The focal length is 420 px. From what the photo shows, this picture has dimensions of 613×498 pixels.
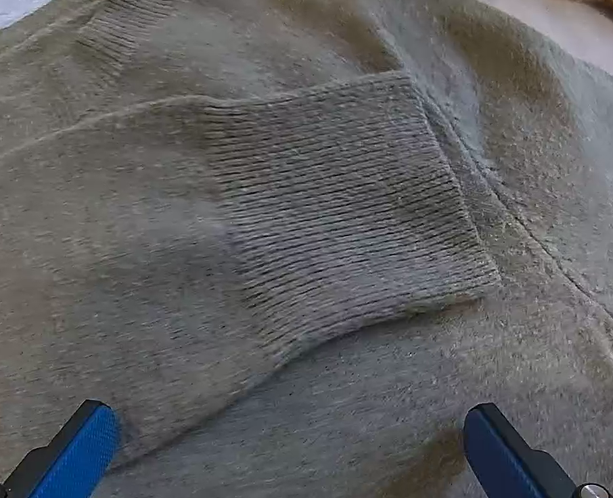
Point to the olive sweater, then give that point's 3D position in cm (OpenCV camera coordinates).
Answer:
(217,229), at (-2.5, -0.6, 11.8)

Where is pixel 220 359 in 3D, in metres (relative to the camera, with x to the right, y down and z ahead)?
(-0.023, 0.030, 0.109)

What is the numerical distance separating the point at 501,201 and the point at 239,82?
3.87 inches

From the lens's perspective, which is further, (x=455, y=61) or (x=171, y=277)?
(x=455, y=61)

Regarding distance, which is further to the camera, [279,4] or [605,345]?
[279,4]

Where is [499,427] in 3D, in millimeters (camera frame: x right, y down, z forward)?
(49, 43, 90)

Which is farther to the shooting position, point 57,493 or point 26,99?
point 26,99

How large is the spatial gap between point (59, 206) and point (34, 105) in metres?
0.05

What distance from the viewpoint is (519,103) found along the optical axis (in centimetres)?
14.5

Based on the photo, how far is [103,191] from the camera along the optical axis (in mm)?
120

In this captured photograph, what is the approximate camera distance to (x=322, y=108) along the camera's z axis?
131mm

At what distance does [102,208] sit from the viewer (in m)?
0.12

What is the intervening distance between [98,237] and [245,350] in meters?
0.06

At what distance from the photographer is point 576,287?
0.416ft

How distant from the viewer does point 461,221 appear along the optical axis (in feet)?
0.42

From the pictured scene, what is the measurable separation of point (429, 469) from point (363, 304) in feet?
0.17

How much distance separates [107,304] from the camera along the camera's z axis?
4.33 inches

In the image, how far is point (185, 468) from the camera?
10.1 cm
